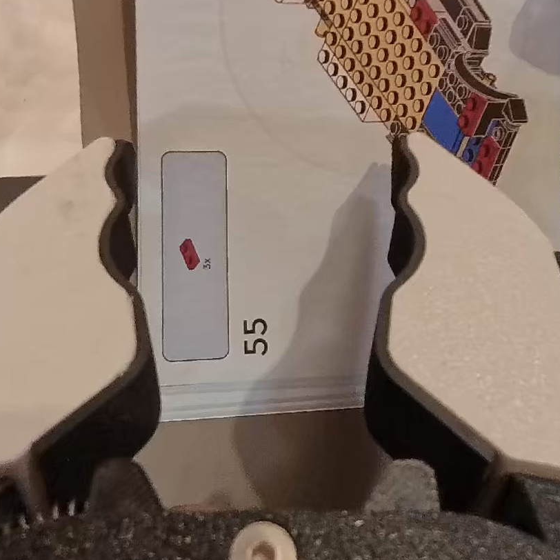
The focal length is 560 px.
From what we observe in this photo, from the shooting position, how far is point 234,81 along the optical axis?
0.136 meters

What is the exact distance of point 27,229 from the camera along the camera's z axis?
9.3 cm

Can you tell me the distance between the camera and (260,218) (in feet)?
0.482

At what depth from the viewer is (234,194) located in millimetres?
145

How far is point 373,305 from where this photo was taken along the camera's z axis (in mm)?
154
